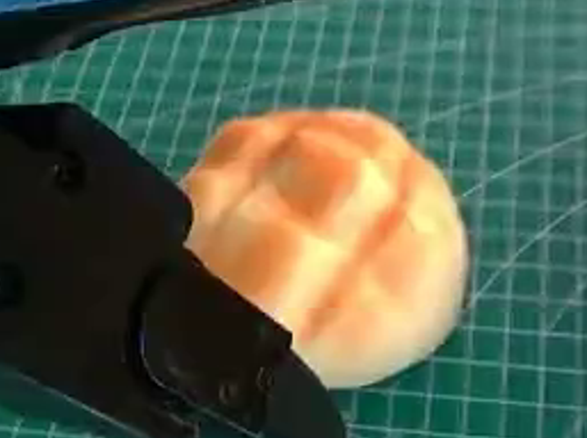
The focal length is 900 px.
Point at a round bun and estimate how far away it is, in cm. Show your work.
Pixel: (332, 242)
Edge pixels: (228, 121), (444, 338)
Span in the image = sqrt((444 - 228)^2 + (338 - 121)^2) = 306 px
True span: about 7.6 cm
Distance = focal length * true span / span in the image = 900 * 7.6 / 306 = 22.4 cm
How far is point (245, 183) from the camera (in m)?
0.21
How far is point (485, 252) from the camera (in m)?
0.26
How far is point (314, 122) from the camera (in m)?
0.23
